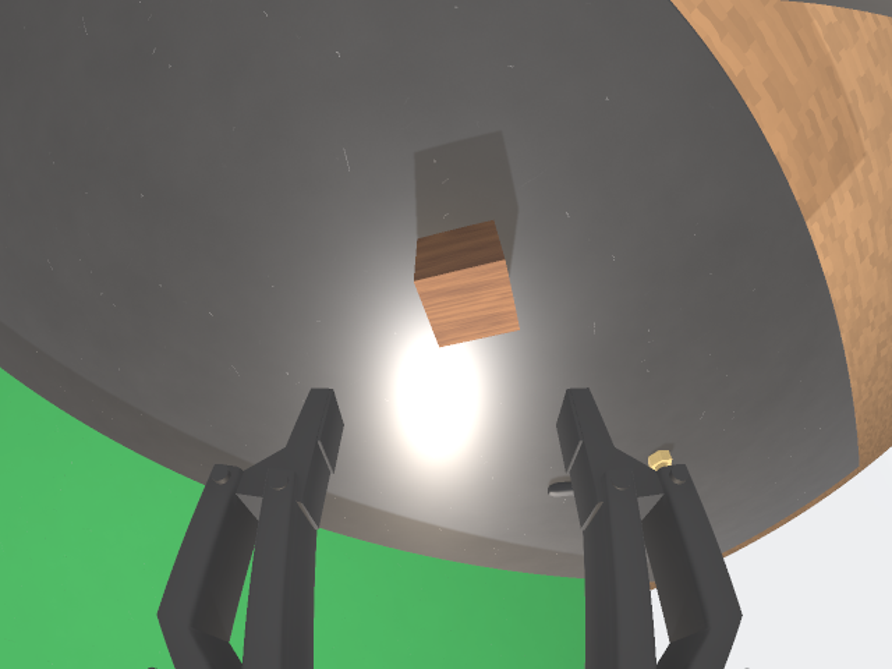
(1) Are my fingertips within 2.7 cm of the block located at x=464, y=285?
Solution: no
(2) In which lateral direction, left or right, does the nut located at x=659, y=459 sit relative to the gripper?
Solution: Right, as far as I can tell.
(3) Does the TCP fall short of the nut located at x=659, y=459 after 5 cm along its heading?
Solution: yes
